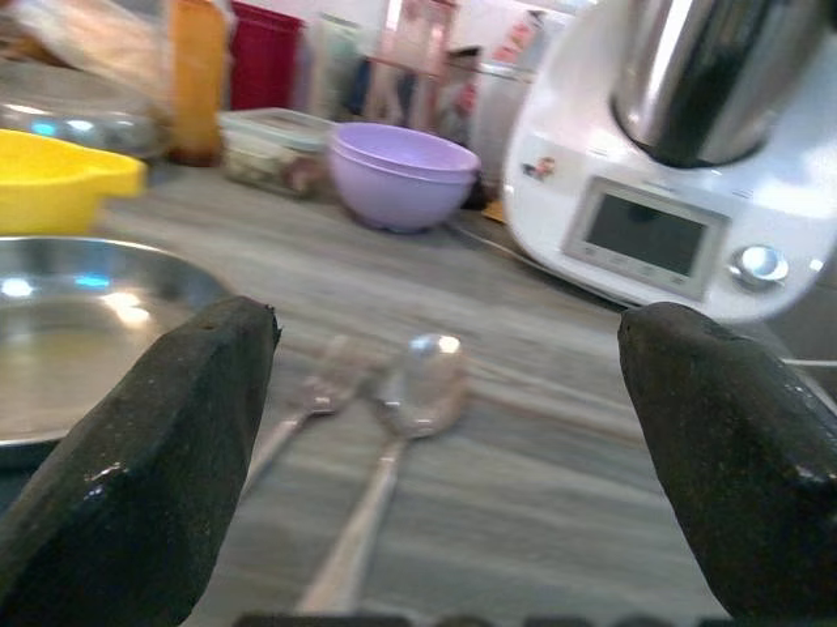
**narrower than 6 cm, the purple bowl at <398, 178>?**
no

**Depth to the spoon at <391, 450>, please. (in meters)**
0.229 m

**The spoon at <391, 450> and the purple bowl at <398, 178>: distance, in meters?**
0.284 m

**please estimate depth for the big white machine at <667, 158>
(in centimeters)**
47.1 cm

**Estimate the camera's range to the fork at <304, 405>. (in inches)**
9.5 in

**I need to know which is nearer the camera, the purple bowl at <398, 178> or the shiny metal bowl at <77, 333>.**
the shiny metal bowl

